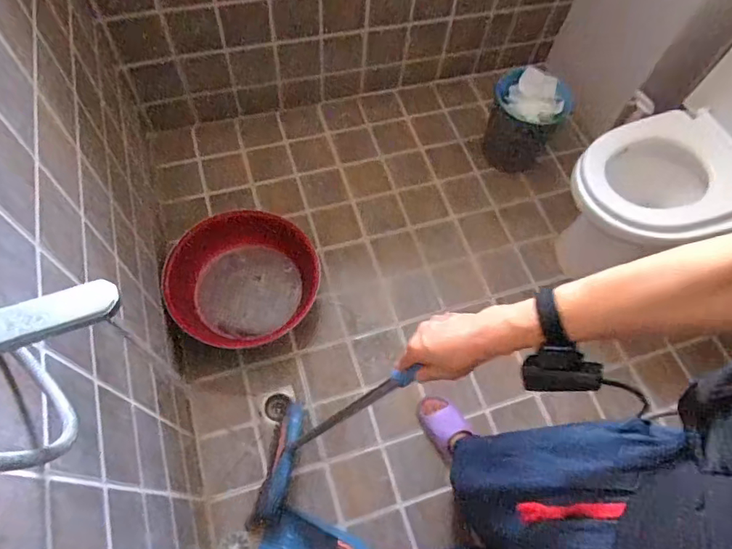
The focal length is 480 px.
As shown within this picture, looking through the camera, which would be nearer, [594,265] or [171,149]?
[594,265]

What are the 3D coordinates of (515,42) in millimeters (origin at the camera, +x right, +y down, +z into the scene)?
(520, -805, 1680)

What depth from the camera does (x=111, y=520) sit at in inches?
24.52

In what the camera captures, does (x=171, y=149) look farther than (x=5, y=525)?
Yes

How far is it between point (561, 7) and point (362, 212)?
0.989m

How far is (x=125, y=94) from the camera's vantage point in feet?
4.700

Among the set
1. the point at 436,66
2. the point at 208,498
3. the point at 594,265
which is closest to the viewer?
the point at 208,498

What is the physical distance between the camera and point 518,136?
4.939 ft

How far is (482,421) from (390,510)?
31.7 cm

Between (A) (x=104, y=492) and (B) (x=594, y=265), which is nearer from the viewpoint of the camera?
(A) (x=104, y=492)

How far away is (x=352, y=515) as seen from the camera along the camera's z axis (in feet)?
3.615

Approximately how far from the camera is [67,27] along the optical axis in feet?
3.202

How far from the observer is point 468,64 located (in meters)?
1.723

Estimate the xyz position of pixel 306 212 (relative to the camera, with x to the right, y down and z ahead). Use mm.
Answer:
(-181, -190, 1483)

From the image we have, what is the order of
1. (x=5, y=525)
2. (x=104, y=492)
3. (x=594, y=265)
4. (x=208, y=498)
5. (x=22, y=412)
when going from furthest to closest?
(x=594, y=265) → (x=208, y=498) → (x=104, y=492) → (x=22, y=412) → (x=5, y=525)

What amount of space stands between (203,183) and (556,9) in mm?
1298

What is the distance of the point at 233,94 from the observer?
154.8 cm

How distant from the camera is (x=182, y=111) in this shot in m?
1.544

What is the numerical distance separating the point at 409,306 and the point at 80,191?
0.836m

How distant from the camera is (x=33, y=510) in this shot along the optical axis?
0.468m

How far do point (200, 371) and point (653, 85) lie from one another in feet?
4.929

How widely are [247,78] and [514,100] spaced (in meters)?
0.822

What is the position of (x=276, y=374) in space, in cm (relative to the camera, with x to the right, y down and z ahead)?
(-23.2, 25.8, 125.0)
